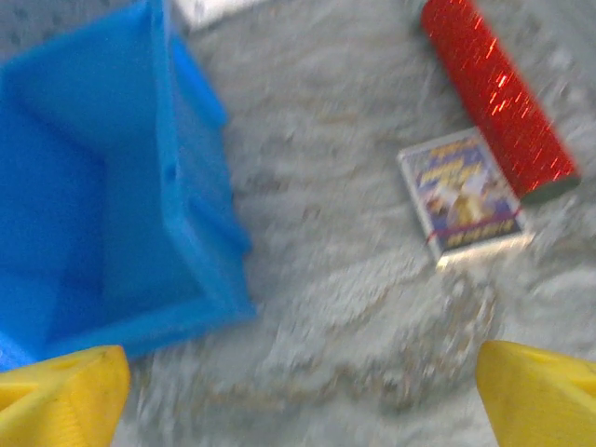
Estimate how far from the lens the point at <233, 376> is.
(A) 26 centimetres
(B) 6 centimetres
(C) 3 centimetres
(D) 12 centimetres
Answer:
(A)
The point at <521, 137> is how far from the camera?
(A) 12 centimetres
(B) 23 centimetres
Answer:
(B)
how far away is the point at <116, 257> from the camera in this shot
(A) 32 centimetres
(B) 83 centimetres
(C) 51 centimetres
Answer:
(A)
Camera distance of the point at <138, 374>?
(A) 27 centimetres
(B) 13 centimetres
Answer:
(A)
